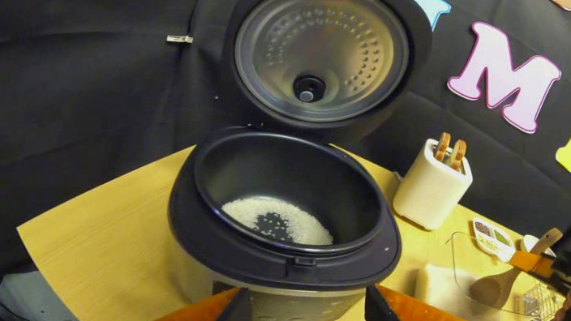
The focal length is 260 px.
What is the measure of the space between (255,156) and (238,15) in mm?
194

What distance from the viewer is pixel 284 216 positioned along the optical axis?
0.348 m

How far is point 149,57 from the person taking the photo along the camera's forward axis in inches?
27.50

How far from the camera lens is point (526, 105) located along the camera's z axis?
1.688 ft

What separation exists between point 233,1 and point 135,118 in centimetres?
56.8

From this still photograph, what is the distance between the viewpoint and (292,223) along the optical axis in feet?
1.115

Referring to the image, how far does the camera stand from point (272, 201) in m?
0.365

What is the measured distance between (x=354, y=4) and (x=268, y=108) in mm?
176

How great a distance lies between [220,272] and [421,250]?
1.391ft

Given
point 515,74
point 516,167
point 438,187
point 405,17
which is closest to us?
point 405,17

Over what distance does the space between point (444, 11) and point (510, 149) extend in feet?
1.742

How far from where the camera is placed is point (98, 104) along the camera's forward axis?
0.612 meters

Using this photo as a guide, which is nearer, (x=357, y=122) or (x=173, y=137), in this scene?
(x=357, y=122)

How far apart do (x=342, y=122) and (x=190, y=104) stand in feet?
2.312

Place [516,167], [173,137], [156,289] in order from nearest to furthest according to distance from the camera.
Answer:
[156,289], [516,167], [173,137]

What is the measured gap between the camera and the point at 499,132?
59.0 centimetres

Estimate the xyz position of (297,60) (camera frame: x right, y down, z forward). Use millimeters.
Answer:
(11, -135, 286)

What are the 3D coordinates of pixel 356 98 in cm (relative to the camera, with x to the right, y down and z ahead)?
(8.8, -9.0, 31.0)

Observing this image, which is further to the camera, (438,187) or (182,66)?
(182,66)

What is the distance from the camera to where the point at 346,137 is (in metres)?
0.340

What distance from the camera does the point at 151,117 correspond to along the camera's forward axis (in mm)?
821

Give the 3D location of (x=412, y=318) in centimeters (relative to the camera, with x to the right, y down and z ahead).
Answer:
(5.6, 8.2, 8.6)

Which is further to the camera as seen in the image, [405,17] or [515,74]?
[515,74]
